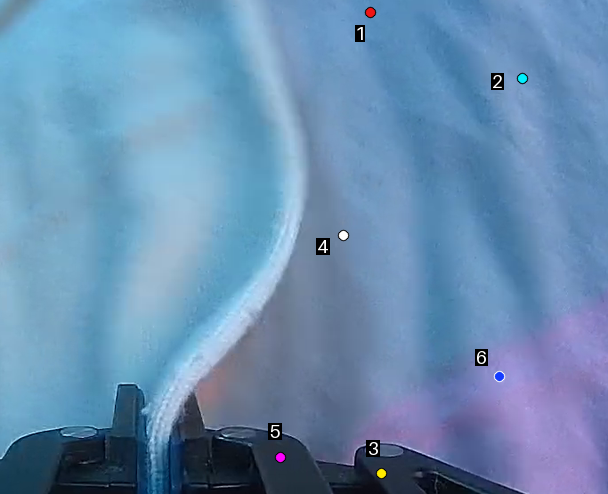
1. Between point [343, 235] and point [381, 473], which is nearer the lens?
point [381, 473]
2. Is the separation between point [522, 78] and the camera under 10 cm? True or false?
false
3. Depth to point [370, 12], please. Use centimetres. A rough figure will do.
22 cm
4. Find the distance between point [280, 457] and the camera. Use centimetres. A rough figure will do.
9 cm
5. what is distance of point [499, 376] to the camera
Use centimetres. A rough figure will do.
15 cm
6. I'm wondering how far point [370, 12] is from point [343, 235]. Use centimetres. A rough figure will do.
8 cm
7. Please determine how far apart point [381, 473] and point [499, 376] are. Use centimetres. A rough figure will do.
7 cm
